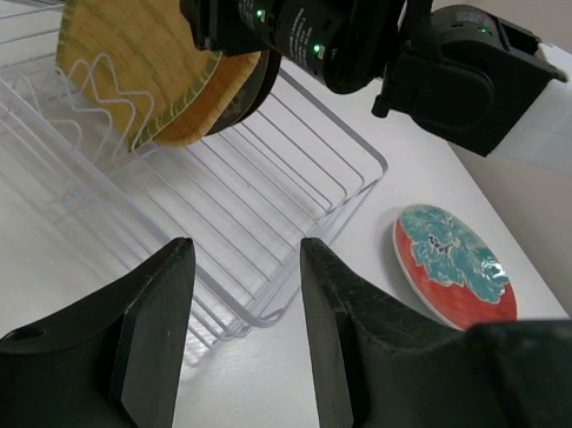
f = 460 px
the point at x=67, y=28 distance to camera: 46.8 centimeters
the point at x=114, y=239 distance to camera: 44.0 centimeters
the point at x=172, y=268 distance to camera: 11.4 centimeters
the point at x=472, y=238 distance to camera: 73.1 centimeters
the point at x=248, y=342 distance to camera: 45.1 centimeters
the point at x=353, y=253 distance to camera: 60.6 centimeters
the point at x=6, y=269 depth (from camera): 37.1 centimeters
